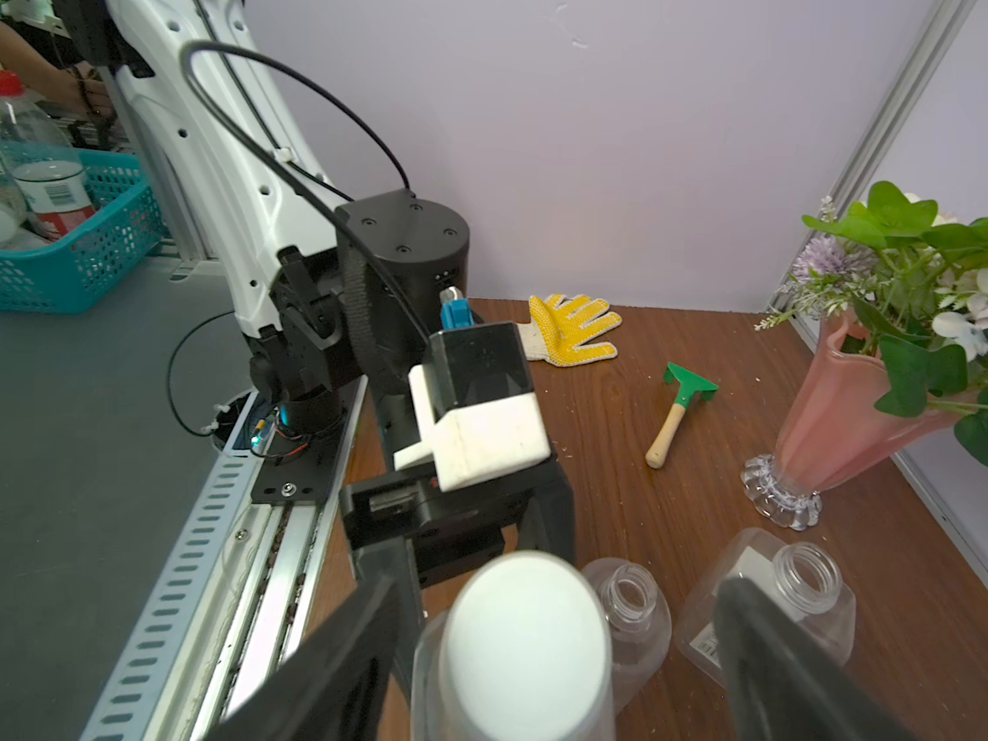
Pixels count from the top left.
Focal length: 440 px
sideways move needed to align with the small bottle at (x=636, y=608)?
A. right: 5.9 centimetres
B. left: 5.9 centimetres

A. right: 5.9 centimetres

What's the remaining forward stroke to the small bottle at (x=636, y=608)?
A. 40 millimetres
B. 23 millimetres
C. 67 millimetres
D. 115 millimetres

D. 115 millimetres

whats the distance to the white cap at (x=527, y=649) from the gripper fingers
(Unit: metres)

0.009 metres

